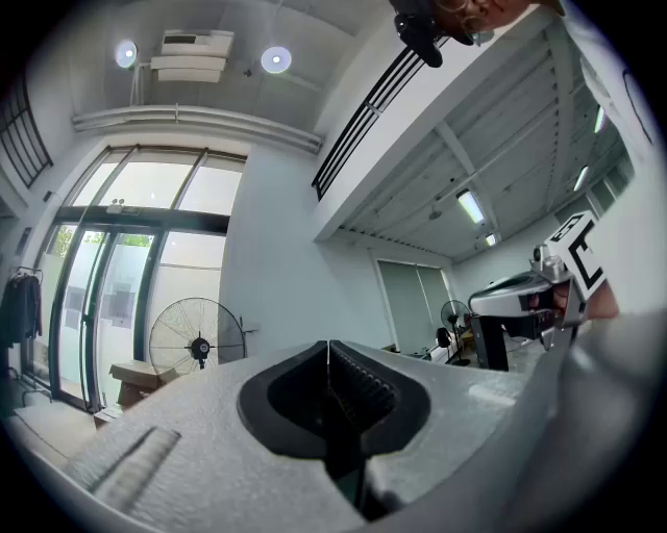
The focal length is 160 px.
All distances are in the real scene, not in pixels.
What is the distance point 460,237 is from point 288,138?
188.29 inches

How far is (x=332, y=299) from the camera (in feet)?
6.734

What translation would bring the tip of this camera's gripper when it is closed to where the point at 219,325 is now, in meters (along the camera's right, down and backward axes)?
(-1.083, 0.548, -1.173)

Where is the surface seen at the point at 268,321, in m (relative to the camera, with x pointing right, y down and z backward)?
(-0.660, 0.615, -1.553)

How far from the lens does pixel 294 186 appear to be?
264.6 centimetres

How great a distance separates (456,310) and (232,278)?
15.105 feet

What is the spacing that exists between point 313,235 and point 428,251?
11.399 ft

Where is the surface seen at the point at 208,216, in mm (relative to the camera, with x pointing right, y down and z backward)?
(-1792, -702, -1935)

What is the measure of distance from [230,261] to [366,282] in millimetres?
1938

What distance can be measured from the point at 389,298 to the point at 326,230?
1.683m

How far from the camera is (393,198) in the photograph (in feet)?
6.859

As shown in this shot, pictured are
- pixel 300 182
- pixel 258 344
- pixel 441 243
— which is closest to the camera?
pixel 258 344

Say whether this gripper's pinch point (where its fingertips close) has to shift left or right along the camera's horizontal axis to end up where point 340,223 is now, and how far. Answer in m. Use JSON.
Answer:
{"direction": "right", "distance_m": 0.122}

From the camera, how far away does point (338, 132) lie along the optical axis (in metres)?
2.595

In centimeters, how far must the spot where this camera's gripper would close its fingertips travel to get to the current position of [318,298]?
189.6

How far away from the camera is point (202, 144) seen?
2.262 m

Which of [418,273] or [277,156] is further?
[418,273]

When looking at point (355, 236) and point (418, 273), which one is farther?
point (418, 273)

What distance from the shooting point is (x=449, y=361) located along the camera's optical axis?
260.3 centimetres

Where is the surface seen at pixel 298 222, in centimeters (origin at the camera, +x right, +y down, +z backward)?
(-48.7, -63.0, -233.0)

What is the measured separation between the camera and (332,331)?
6.069 ft

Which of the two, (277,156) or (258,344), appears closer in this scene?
(258,344)

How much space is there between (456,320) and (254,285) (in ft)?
12.752

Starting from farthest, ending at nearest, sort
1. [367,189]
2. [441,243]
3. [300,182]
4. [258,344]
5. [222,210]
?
[441,243], [300,182], [222,210], [367,189], [258,344]

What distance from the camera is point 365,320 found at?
216.2cm

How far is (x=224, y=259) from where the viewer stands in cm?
157.9

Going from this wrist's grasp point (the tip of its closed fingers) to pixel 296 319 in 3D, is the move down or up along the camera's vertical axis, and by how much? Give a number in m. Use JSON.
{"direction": "down", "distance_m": 0.579}
